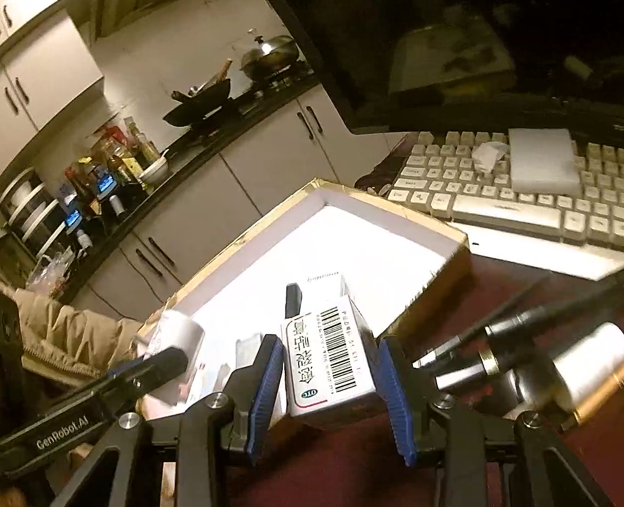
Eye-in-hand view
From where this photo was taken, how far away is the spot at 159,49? Estimated at 109.6 centimeters.
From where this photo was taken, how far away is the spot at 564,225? Estimated at 18.5 centimeters.
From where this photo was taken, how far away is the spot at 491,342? Estimated at 17.5 centimeters.
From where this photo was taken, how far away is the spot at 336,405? Estimated at 9.6 centimeters.
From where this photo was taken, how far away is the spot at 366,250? Estimated at 30.6 centimeters.
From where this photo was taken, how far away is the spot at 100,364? Estimated at 41.5 centimeters.
